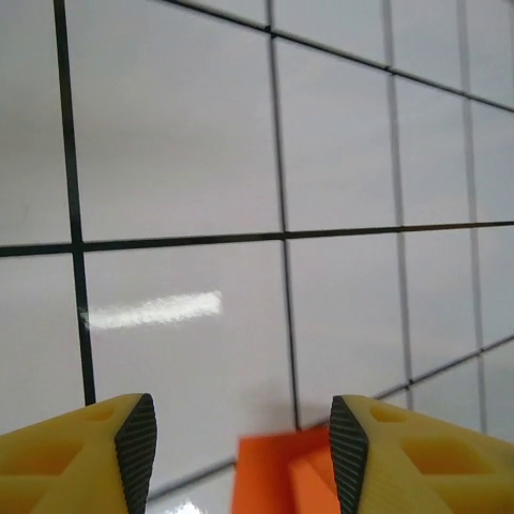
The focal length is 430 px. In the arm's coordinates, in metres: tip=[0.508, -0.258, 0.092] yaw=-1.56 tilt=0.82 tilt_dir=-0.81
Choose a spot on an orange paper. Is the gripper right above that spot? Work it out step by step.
Orange paper: pixel (285, 471)
Going straight down, the gripper lands at: (109, 362)
Gap right in the picture ≈ 0.081 m
Gap up in the picture ≈ -0.058 m
Picture right, in the arm's axes = (cos(yaw), sin(yaw)) = (cos(-1.56), sin(-1.56)) = (0.011, -1.000)
Picture up, in the arm's axes = (-sin(yaw), cos(yaw)) = (1.000, 0.011)
Move = gap right · picture right + gap up · picture up = 0.081 · (0.011, -1.000) + (-0.058) · (1.000, 0.011) = (-0.057, -0.082) m
Target = tip + move = (0.508, -0.258) + (-0.057, -0.082) = (0.451, -0.340) m
Length of the move = √((-0.057)² + (-0.082)²) = 0.100 m
Lined up (within 0.02 m)? 0.100 ≥ 0.02, so no
